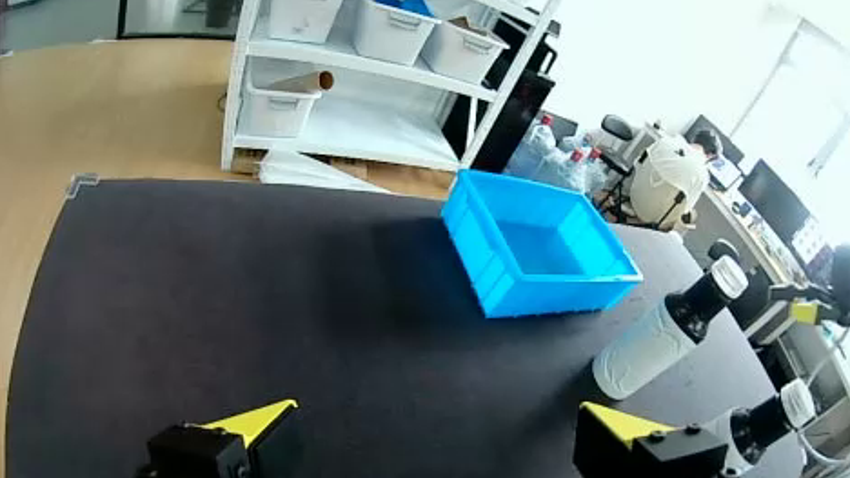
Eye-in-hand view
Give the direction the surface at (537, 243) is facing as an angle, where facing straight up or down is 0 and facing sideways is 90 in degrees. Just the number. 1
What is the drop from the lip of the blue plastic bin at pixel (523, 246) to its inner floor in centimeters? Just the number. 6.7
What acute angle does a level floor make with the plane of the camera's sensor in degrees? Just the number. 52
